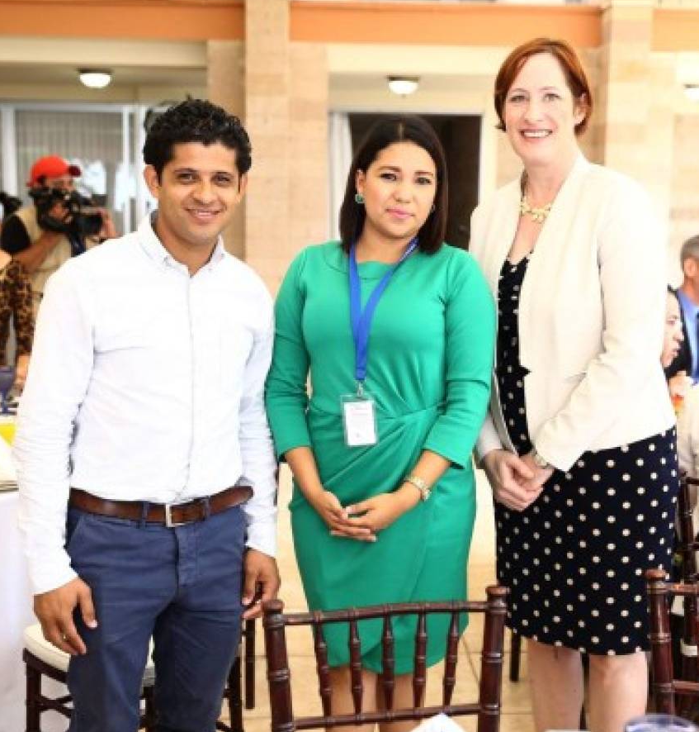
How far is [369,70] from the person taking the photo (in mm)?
8927

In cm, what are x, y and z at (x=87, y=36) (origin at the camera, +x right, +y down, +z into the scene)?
(-220, -276, 856)

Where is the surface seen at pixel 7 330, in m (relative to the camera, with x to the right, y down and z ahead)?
(-1.32, -0.14, 3.94)

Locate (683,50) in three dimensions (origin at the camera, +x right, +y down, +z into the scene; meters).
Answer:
(2.92, -2.75, 8.92)

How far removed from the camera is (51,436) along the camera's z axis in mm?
1759

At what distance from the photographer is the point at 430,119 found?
1303cm

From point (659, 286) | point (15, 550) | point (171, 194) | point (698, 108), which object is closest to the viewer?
point (171, 194)

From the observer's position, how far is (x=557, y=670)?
7.98 feet

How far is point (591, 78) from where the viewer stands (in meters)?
8.88

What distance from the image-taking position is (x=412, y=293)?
6.86ft

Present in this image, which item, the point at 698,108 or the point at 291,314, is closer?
the point at 291,314

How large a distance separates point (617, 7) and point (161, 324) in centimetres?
784

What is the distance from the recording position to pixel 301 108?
8702 mm

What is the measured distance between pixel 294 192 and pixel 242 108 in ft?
2.74

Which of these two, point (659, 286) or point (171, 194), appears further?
point (659, 286)

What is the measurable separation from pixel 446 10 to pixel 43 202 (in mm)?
4576

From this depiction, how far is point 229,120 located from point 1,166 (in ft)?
33.2

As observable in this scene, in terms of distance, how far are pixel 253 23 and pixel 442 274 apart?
6977 millimetres

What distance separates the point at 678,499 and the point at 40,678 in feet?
5.72

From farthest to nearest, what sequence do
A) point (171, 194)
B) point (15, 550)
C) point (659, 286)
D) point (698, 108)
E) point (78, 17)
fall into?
point (698, 108) → point (78, 17) → point (15, 550) → point (659, 286) → point (171, 194)

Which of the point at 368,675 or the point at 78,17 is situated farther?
the point at 78,17

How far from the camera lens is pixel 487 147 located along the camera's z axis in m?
10.6

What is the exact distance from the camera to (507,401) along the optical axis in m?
2.31
